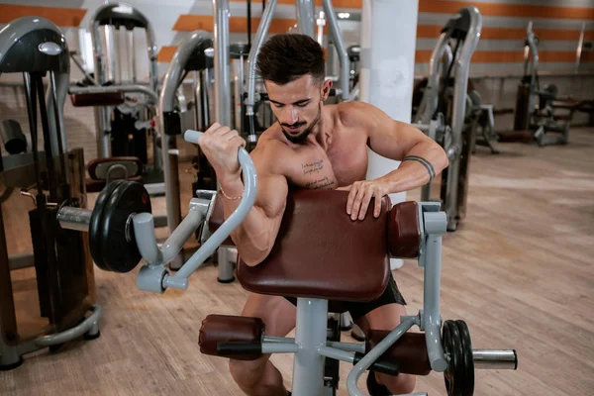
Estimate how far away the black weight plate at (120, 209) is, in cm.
103.9
